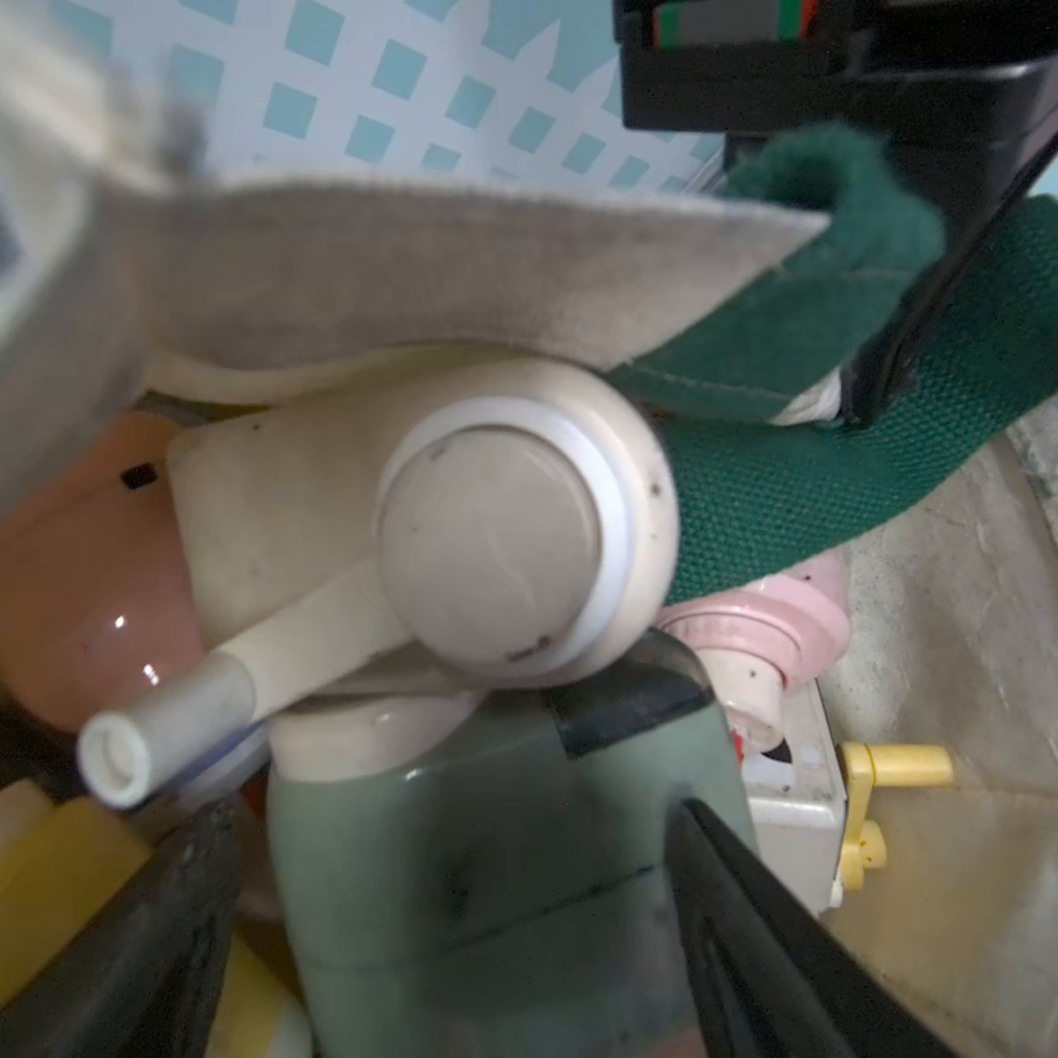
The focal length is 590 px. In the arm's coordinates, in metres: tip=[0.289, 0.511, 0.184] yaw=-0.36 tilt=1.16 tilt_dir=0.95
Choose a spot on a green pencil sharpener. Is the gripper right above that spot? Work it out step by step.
Green pencil sharpener: pixel (492, 897)
Spot straight below the gripper: (457, 853)
Gap right in the picture: about 0.007 m
Gap up in the picture: about -0.006 m
Picture right, in the arm's axes = (cos(yaw), sin(yaw)) = (cos(-0.36), sin(-0.36)) = (0.936, -0.352)
Picture up, in the arm's axes = (-sin(yaw), cos(yaw)) = (0.352, 0.936)
Move = gap right * picture right + gap up * picture up = 0.007 * (0.936, -0.352) + (-0.006) * (0.352, 0.936) = (0.004, -0.008) m
New position = tip + move = (0.289, 0.511) + (0.004, -0.008) = (0.293, 0.503) m
Distance to move = sqrt(0.004^2 + (-0.008)^2) = 0.009 m
Lined up (within 0.02 m)? 0.009 < 0.02, so yes
